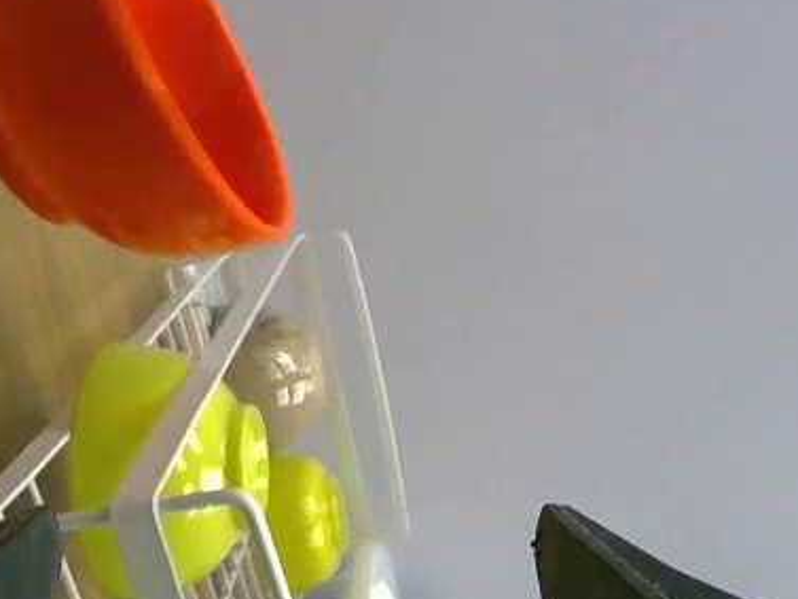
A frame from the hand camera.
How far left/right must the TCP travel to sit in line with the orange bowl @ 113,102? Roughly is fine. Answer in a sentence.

Lining my fingers up with the orange bowl @ 113,102 takes a sideways move of 4 cm to the left.

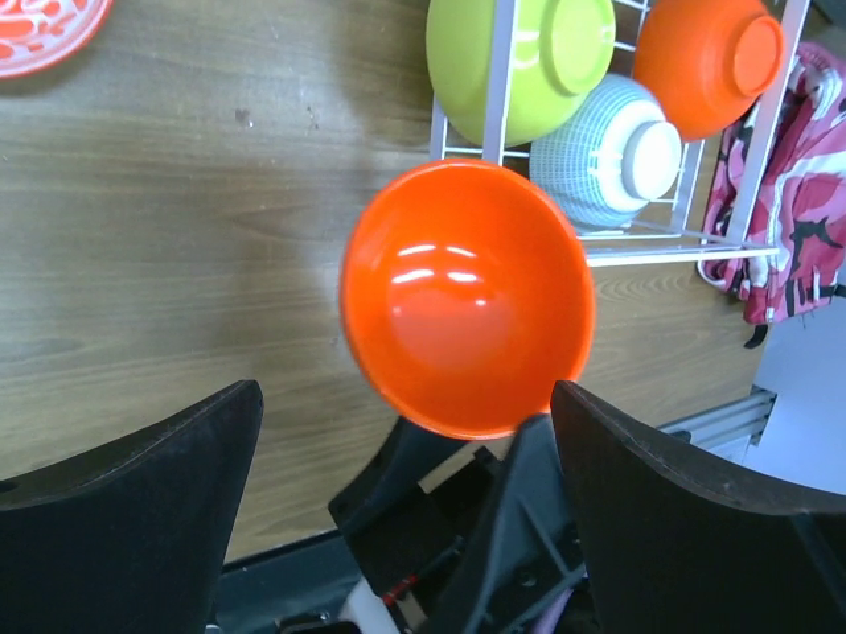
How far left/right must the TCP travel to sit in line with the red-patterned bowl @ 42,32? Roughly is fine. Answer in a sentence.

Lining my fingers up with the red-patterned bowl @ 42,32 takes a sideways move of 14 cm to the left.

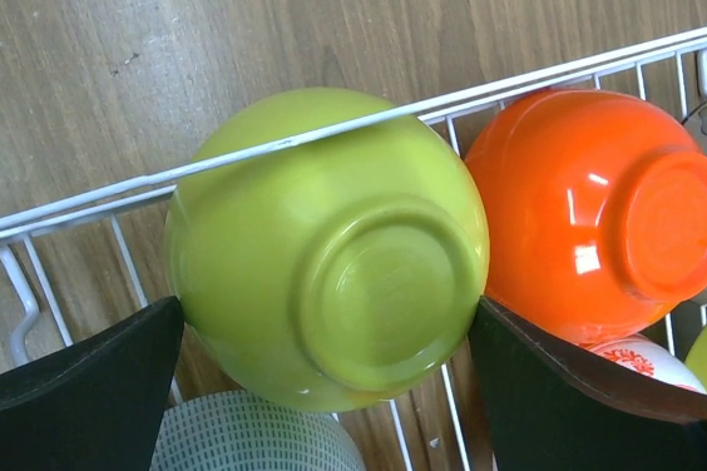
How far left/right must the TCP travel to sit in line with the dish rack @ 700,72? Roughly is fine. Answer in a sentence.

Lining my fingers up with the dish rack @ 700,72 takes a sideways move of 23 cm to the right.

